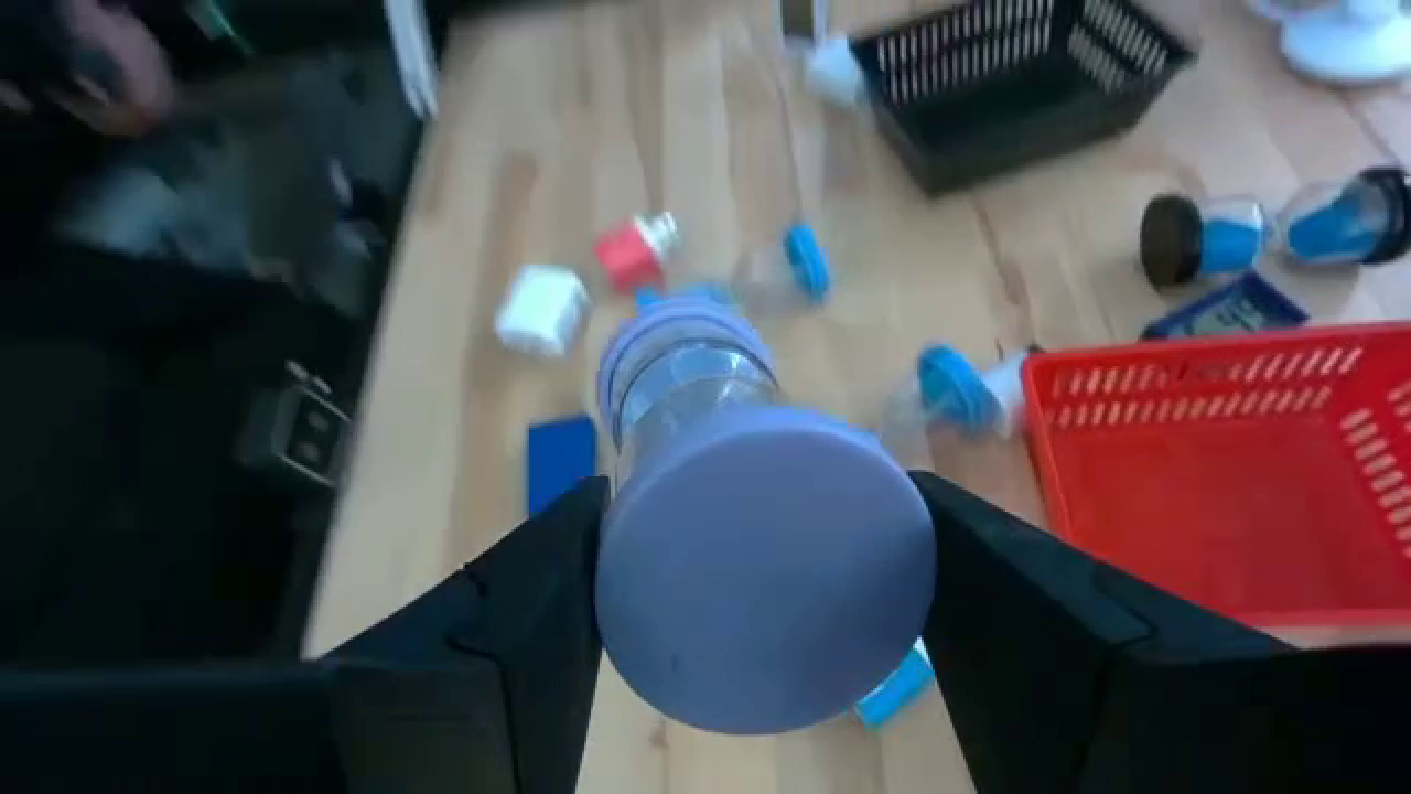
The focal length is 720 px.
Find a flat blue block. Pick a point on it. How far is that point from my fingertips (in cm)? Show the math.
Where the fingertips would meet: at (771, 513), depth ≈ 10.9 cm
Flat blue block: at (561, 462), depth ≈ 36.6 cm
Ahead = object depth - fingertip depth = 36.6 - 10.9 = 25.7 cm
Right of the fingertips ≈ -8.2 cm
Down from the fingertips ≈ 1.8 cm
Straight-line distance = sqrt(ahead^2 + right^2 + down^2) = sqrt(25.7^2 + (-8.2)^2 + 1.8^2) = 27.0 cm
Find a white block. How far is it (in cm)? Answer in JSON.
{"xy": [536, 314], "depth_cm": 40.7}
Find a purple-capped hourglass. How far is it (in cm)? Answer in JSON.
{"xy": [739, 530], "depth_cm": 8.7}
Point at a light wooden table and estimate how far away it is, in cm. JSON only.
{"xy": [530, 153], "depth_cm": 52.3}
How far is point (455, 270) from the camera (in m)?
0.475
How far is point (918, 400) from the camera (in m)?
0.363
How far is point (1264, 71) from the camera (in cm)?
42.6
